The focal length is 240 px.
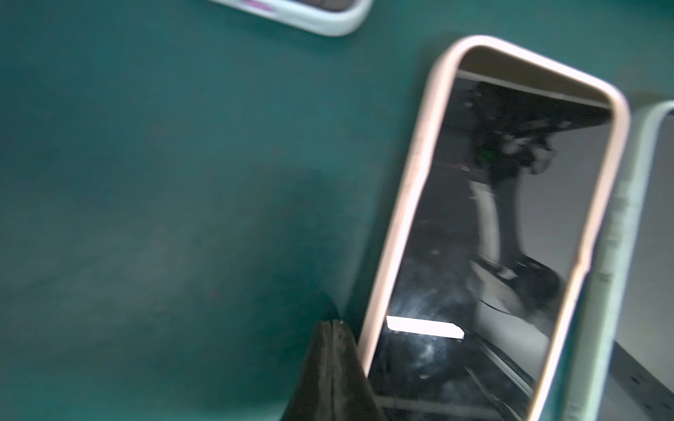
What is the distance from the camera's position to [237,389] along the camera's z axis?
9.5cm

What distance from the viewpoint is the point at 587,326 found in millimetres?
106

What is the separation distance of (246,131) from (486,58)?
0.295ft

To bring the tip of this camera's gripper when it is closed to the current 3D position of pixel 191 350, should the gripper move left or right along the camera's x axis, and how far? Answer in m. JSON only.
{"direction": "left", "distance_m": 0.055}

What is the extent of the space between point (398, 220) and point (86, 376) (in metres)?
0.129

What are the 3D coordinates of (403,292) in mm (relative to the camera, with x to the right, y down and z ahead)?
(27, 32, 91)

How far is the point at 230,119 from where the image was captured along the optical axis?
0.085m

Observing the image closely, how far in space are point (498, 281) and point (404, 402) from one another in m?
0.059

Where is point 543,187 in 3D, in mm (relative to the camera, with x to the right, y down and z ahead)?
(83, -6, 93)

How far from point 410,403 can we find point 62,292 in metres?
0.137

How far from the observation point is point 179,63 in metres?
0.081

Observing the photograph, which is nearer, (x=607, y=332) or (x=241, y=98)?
(x=241, y=98)

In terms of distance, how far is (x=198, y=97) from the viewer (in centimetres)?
8.3

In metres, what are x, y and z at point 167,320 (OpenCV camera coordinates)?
(-0.063, 0.042, 0.090)

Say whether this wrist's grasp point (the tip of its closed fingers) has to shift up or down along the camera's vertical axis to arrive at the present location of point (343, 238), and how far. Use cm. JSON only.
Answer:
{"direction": "up", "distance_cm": 3.7}

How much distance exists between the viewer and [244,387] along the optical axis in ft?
0.311

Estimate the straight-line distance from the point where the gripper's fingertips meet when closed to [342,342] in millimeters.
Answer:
16

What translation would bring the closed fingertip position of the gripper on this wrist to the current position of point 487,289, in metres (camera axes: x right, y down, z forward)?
(0.063, -0.018, 0.001)

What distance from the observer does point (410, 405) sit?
0.094 metres

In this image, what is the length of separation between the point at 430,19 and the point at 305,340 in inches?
5.02

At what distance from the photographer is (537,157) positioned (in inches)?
3.58

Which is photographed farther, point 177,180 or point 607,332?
point 607,332

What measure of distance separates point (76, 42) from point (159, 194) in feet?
0.171

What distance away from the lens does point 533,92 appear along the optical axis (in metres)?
0.089
